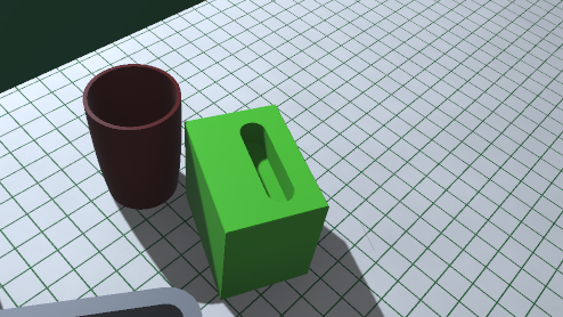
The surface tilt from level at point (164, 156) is 88 deg.
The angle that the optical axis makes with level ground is 49 deg.
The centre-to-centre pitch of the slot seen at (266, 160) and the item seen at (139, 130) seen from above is 2.9in.
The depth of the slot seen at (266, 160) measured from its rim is 0.6in.
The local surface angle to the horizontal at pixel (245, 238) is 90 deg.
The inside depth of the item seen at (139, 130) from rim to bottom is 2.4in.
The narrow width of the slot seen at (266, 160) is 0.5in.
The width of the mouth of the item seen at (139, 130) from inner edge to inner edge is 1.7in.
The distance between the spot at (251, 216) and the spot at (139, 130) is 2.6in.
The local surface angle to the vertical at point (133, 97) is 1 deg.
